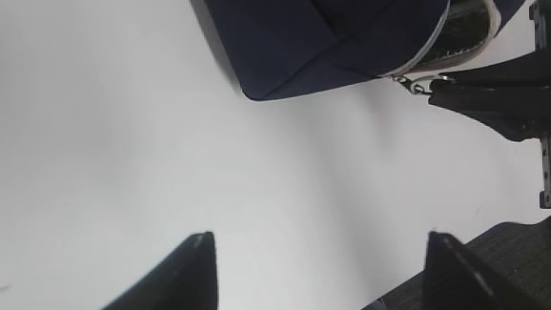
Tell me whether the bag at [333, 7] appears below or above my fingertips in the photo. Above
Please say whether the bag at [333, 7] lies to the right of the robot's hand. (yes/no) Yes
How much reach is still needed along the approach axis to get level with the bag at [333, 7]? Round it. 0.20m
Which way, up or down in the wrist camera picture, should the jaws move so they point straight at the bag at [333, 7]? Up
